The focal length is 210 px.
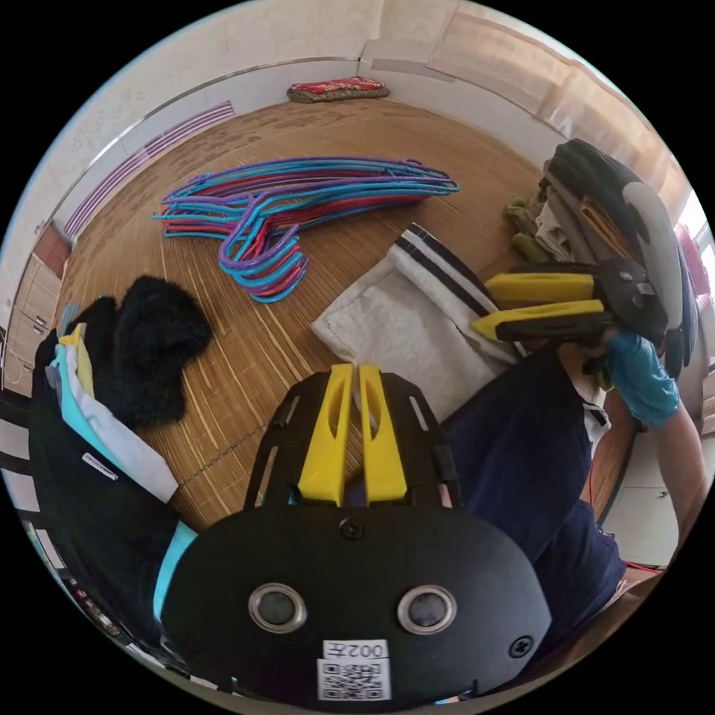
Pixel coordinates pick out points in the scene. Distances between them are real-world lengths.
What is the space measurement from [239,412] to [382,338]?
6.25 inches

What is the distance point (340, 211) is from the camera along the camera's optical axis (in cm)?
24.2

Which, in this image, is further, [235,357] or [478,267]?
[478,267]

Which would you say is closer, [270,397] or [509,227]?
[270,397]

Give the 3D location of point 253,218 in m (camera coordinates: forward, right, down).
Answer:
(0.162, -0.106, -0.143)

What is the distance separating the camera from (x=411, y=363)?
0.20 m

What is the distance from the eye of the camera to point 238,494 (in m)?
0.16

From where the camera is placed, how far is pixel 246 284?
160 millimetres

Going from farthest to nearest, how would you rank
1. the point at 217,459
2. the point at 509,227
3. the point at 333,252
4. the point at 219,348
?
the point at 509,227
the point at 333,252
the point at 219,348
the point at 217,459

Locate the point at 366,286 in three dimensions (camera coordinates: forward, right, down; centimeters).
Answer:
(22.2, 0.5, -8.5)

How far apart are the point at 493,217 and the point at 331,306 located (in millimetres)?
373

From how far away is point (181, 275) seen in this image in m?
0.22

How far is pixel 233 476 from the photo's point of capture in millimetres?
162

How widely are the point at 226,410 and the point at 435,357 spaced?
21.5 cm

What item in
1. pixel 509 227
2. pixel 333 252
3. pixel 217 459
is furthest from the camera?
pixel 509 227

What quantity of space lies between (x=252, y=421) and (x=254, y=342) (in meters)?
0.08

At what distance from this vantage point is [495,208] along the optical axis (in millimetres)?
311

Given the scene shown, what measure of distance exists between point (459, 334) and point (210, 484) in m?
0.30

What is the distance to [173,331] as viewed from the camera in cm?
14.8

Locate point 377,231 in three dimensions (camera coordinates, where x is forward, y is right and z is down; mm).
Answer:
(256, 22, -183)

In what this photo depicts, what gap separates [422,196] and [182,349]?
371mm

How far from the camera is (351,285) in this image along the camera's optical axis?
0.730 feet
